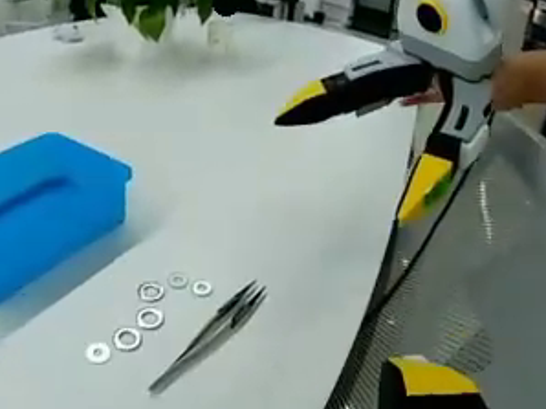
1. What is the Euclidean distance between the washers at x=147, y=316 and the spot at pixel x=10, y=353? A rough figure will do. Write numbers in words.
one hundred millimetres
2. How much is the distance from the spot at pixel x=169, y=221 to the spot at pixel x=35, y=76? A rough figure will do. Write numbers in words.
five hundred twenty-five millimetres
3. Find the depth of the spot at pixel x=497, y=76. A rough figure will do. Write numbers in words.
two hundred fifty-three millimetres
